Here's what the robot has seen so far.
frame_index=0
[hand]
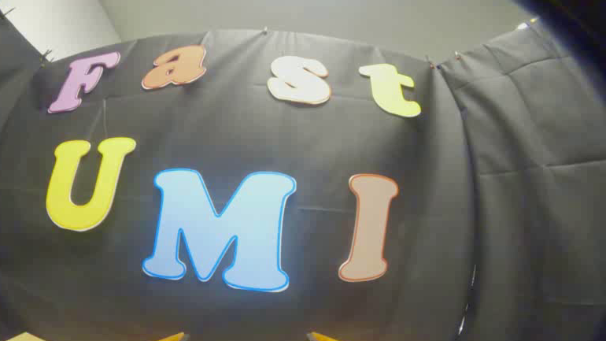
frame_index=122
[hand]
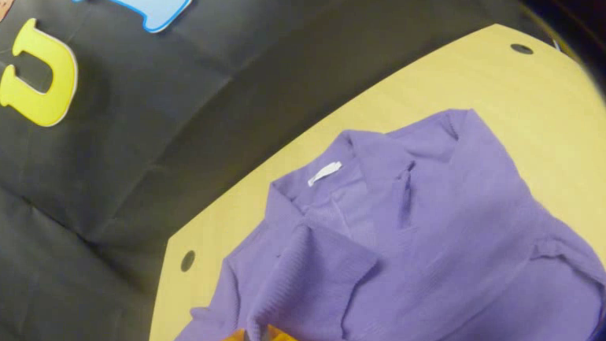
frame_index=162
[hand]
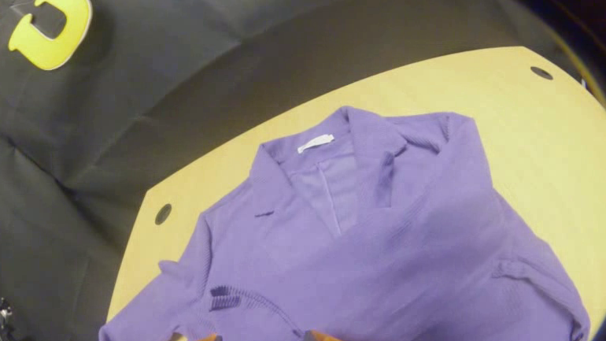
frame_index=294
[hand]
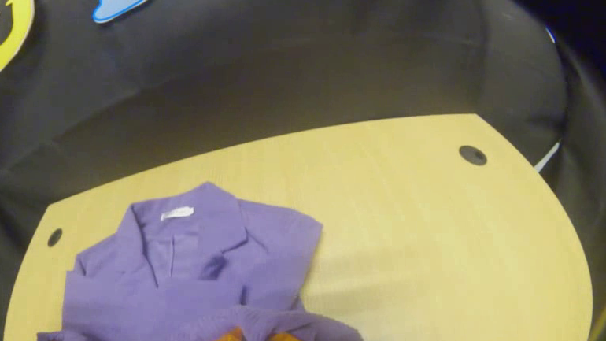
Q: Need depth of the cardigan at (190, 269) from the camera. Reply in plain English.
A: Maybe 9.9 inches.
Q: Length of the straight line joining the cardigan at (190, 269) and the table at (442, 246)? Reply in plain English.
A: 11.9 inches or so.
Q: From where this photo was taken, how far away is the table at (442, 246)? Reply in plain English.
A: About 10.1 inches.
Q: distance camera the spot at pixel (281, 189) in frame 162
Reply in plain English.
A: 12.4 inches from the camera.
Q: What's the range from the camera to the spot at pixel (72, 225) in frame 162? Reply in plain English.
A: Somewhere near 22.2 inches.
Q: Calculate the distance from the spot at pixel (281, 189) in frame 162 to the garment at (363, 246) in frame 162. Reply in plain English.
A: I get 5.9 inches.
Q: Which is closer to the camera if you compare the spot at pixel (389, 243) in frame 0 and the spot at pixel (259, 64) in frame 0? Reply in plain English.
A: the spot at pixel (389, 243) in frame 0
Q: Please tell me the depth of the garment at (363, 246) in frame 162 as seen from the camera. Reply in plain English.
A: About 7.6 inches from the camera.
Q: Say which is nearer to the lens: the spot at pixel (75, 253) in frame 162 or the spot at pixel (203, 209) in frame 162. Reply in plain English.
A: That's the spot at pixel (203, 209) in frame 162.
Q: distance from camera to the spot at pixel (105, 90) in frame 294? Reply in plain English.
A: Somewhere near 12.5 inches.
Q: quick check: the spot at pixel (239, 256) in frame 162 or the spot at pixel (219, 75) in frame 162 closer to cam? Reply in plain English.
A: The spot at pixel (239, 256) in frame 162 is closest.
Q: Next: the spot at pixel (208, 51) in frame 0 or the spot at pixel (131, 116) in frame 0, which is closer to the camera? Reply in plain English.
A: The closer one is the spot at pixel (131, 116) in frame 0.
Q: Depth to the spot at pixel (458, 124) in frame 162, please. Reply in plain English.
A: Approximately 9.7 inches.
